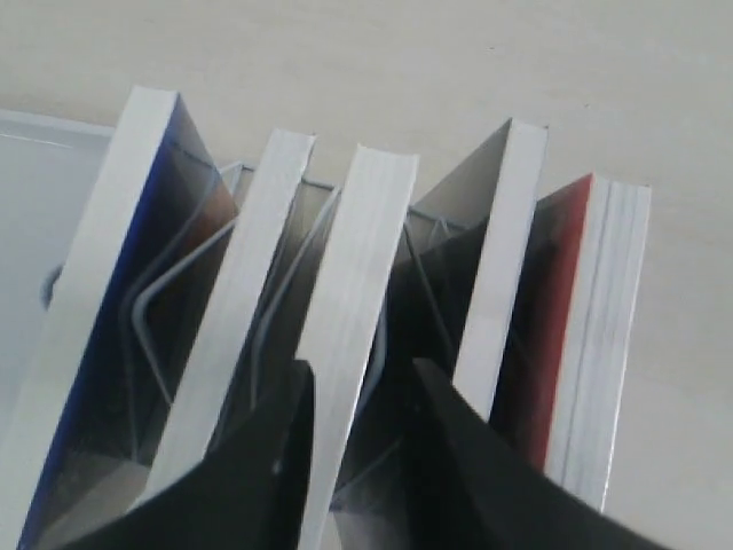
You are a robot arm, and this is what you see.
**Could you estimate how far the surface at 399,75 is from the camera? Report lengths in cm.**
38.0 centimeters.

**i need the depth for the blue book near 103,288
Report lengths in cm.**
About 14.2 centimeters.

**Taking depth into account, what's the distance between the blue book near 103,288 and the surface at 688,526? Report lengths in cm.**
Roughly 36.3 centimeters.

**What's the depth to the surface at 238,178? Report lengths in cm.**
I'd estimate 36.3 centimeters.

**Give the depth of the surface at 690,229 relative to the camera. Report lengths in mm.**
Close to 371 millimeters.

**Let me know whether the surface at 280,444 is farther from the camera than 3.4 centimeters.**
yes

